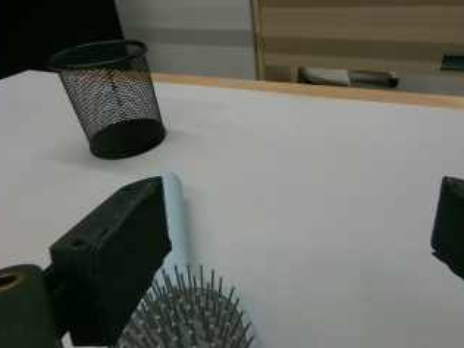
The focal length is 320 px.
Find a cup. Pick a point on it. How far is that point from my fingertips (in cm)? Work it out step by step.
Where the fingertips would meet: at (296, 189), depth ≈ 11.2 cm
Cup: at (110, 99), depth ≈ 29.7 cm
Ahead = object depth − fingertip depth = 29.7 − 11.2 = 18.5 cm
Right of the fingertips ≈ -15.9 cm
Down from the fingertips ≈ -7.4 cm
Total distance = √(ahead² + right² + down²) = √(18.5² + (-15.9)² + (-7.4)²) = 25.5 cm
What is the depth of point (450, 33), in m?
1.208
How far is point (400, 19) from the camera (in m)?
1.242
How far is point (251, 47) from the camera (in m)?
1.495
